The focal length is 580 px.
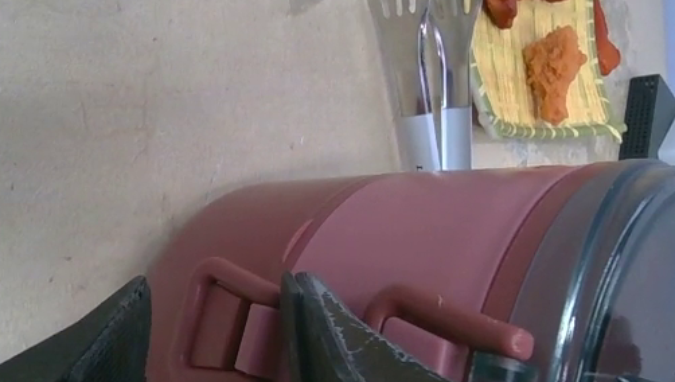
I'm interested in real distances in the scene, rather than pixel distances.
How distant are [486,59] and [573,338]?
1.083 feet

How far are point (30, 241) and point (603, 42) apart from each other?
518 millimetres

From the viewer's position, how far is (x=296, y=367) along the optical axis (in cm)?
12.3

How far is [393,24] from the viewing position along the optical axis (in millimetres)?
358

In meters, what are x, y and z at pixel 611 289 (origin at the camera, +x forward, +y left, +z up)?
(0.122, -0.053, -0.020)

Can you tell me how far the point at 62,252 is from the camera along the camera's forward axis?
0.701ft

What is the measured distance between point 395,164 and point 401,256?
226mm

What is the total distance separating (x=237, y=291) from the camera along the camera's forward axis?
14.9 cm

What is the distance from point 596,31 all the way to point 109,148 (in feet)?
1.55

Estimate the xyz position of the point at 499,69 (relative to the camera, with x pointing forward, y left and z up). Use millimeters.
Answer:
(435, -115, 88)

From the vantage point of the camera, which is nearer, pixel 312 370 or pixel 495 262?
pixel 312 370

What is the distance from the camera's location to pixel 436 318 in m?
0.12

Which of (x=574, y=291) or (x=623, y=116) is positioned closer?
(x=574, y=291)

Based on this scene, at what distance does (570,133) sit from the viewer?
1.636ft

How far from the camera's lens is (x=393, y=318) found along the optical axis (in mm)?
127

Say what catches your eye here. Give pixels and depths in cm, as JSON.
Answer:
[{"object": "yellow woven mat", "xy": [506, 81], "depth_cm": 44.1}]

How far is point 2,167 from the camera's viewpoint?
0.20 metres
